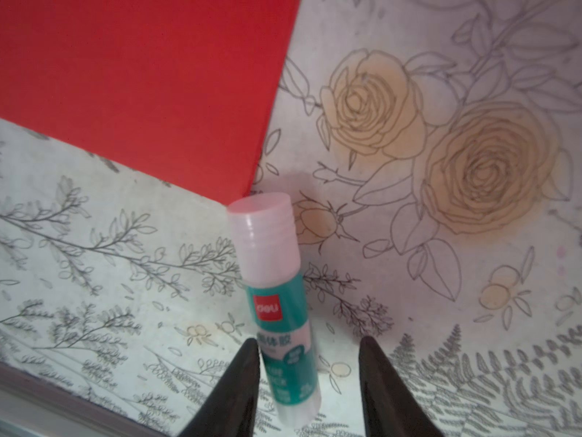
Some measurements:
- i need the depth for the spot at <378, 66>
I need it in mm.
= 70
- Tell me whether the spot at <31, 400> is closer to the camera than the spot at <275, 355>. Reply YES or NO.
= NO.
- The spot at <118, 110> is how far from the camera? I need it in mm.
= 85
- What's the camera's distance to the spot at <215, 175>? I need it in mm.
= 89
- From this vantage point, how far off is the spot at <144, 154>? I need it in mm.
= 90
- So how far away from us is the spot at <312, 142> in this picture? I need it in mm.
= 79
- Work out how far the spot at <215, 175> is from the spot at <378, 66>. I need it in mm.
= 62
